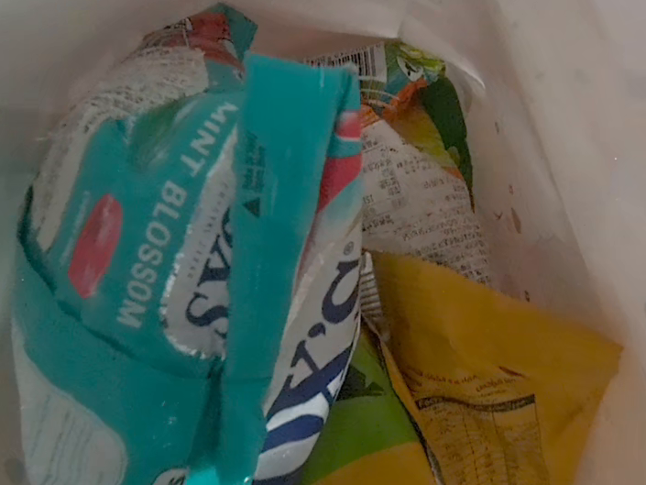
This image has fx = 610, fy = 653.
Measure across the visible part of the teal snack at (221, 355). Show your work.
Real size ≈ 6.2 cm
Edge pixels: (14, 346), (337, 360)
Apparent size = √((337 - 14)² + (360 - 346)²) = 323 px
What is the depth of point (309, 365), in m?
0.122
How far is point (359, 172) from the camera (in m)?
0.104
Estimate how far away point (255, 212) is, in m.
0.095
